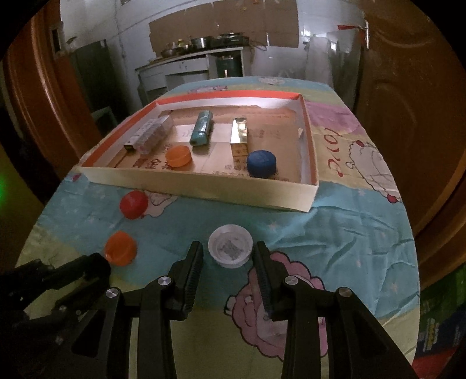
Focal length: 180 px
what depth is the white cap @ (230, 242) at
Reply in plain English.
124 millimeters or so.

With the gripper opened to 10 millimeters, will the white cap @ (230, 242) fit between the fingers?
No

